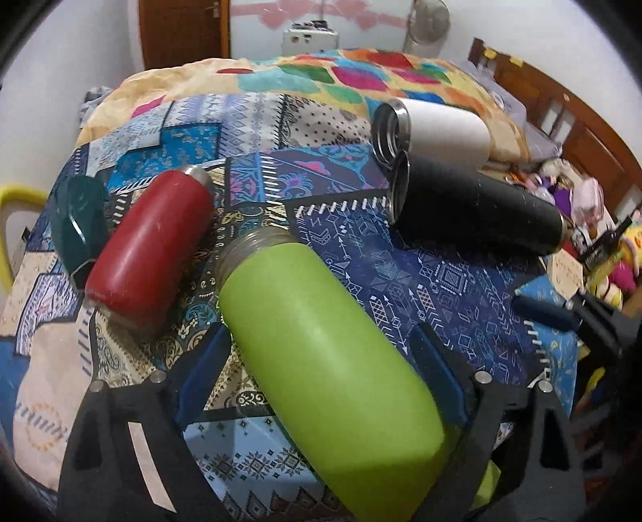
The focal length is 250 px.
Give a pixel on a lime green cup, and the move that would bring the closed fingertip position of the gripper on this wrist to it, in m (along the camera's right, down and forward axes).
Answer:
(325, 361), offset (0.002, 0.003, -0.046)

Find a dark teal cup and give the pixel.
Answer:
[76, 225]

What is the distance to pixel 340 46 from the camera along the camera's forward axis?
4.611 feet

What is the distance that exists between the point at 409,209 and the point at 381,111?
5.36 inches

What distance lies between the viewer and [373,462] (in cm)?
6.2

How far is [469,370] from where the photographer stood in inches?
2.81

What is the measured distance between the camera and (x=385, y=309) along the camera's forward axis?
0.523 feet

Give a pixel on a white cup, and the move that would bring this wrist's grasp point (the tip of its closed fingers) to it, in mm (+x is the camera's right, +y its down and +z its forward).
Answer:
(437,129), offset (117, -165, 72)

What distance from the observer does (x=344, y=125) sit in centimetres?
45.0

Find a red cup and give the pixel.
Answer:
(149,245)

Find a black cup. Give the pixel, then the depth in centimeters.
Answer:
(474, 209), 16.3 centimeters

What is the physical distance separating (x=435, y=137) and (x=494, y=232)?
0.109 m

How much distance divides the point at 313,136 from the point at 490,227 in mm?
382

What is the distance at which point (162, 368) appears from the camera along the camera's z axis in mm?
123

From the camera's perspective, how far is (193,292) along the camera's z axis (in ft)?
0.516

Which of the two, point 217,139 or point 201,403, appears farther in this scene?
point 217,139

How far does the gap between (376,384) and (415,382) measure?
1.8 cm

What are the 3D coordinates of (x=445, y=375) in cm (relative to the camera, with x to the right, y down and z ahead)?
(4.5, 4.2, 7.4)

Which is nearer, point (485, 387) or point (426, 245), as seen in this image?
point (485, 387)

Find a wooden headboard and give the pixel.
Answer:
(570, 121)

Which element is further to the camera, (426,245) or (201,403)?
(426,245)

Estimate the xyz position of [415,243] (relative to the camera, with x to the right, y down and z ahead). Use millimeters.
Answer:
(80, -13, 198)

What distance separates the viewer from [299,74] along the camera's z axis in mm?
483
